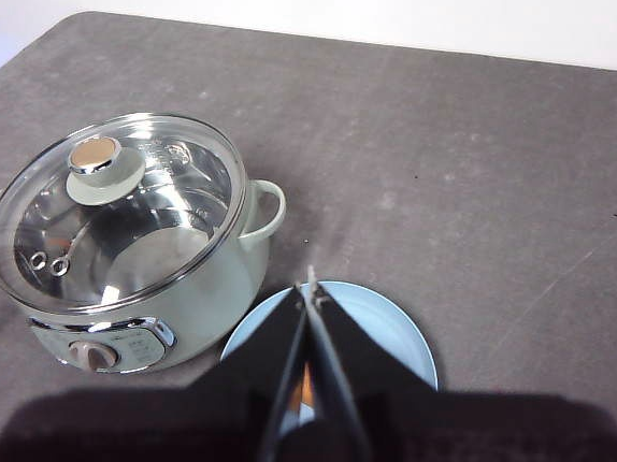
Depth to the steamer located at <140, 302>, please. [cm] Answer: Around 38.2 cm
need width of the steamer located at <140, 302>
[cm] Answer: Around 22.9 cm
Say the depth of the plate located at <391, 334>. [cm] Answer: Around 47.4 cm
